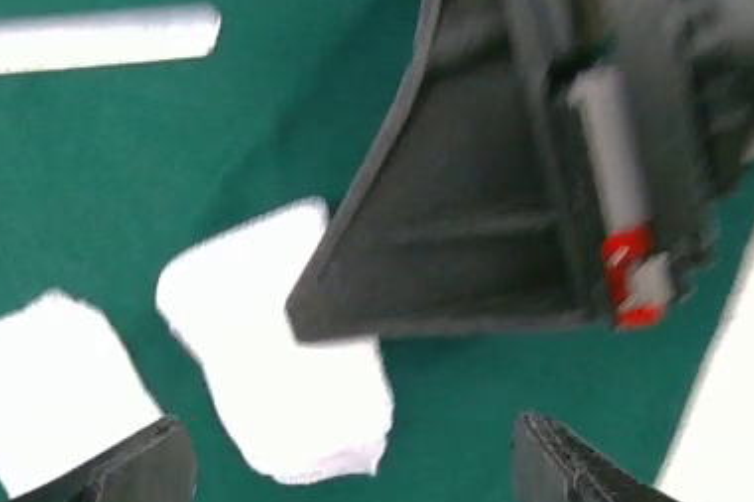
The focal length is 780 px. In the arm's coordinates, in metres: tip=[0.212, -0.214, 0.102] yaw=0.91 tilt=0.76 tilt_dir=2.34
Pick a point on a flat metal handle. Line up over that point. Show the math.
Flat metal handle: pixel (4, 42)
Where the gripper would land: (329, 374)
Gap right in the picture ≈ -0.086 m
Gap up in the picture ≈ 0.091 m
Picture right, in the arm's axes = (cos(yaw), sin(yaw)) = (cos(0.91), sin(0.91)) = (0.614, 0.790)
Picture up, in the arm's axes = (-sin(yaw), cos(yaw)) = (-0.790, 0.614)
Move = gap right × picture right + gap up × picture up = -0.086 × (0.614, 0.790) + 0.091 × (-0.790, 0.614) = (-0.125, -0.012) m
New position = tip + move = (0.212, -0.214) + (-0.125, -0.012) = (0.087, -0.226) m
Distance to move = √((-0.125)² + (-0.012)²) = 0.126 m
Lined up already (within 0.02 m)? 0.126 ≥ 0.02, so no
